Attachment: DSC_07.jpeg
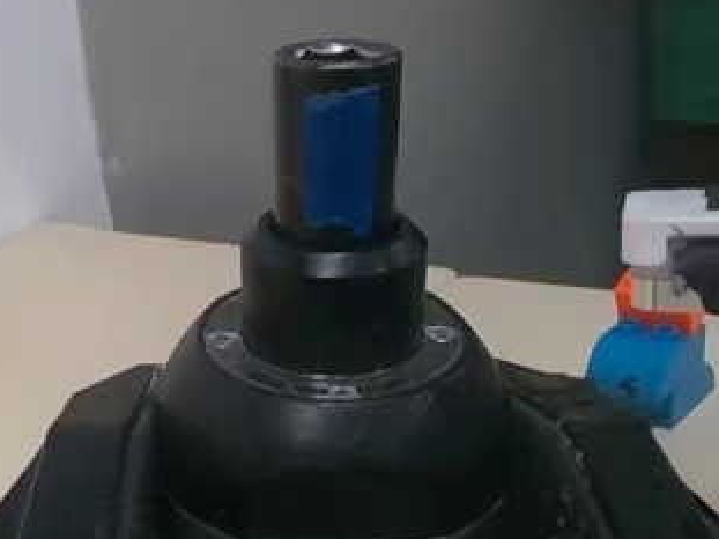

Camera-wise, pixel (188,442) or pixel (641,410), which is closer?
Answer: pixel (188,442)
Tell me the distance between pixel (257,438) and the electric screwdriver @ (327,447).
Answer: 0.006 m
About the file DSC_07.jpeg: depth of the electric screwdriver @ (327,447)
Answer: 0.073 m
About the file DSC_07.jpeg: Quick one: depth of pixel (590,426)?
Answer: 0.078 m
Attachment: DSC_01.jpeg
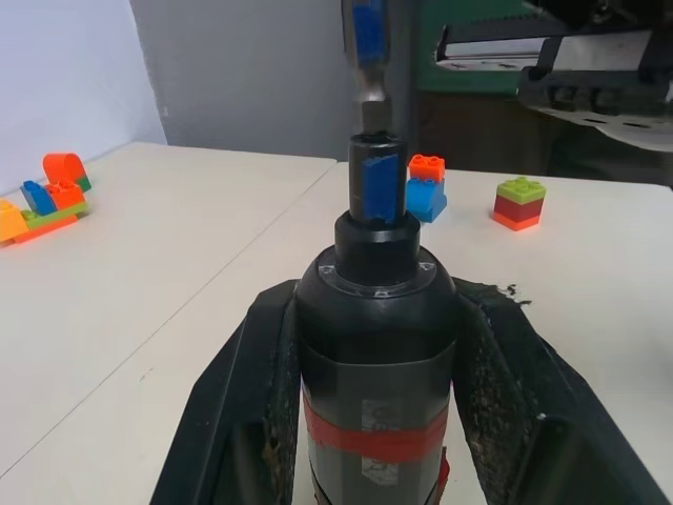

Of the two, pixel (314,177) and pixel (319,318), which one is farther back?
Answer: pixel (314,177)
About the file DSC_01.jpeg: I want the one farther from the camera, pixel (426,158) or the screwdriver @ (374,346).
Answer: pixel (426,158)
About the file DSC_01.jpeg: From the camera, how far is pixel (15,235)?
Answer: 0.421 m
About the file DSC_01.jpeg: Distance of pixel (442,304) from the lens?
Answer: 0.076 m
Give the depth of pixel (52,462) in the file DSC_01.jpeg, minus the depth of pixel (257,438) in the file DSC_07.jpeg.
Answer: 0.137 m
